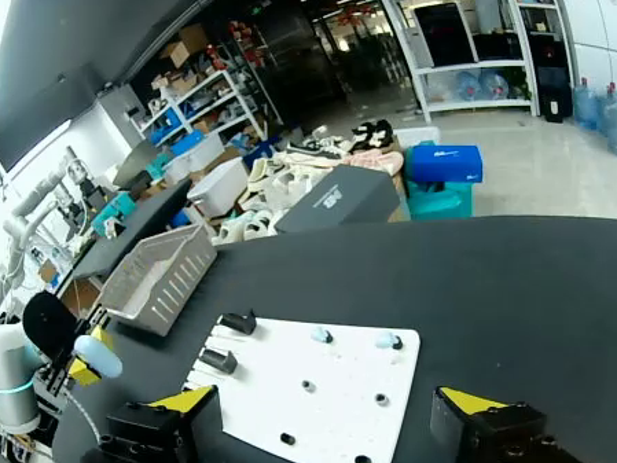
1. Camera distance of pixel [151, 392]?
371 mm
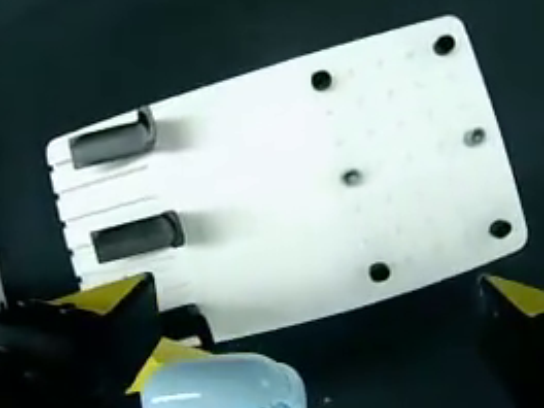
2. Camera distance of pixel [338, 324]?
272 mm
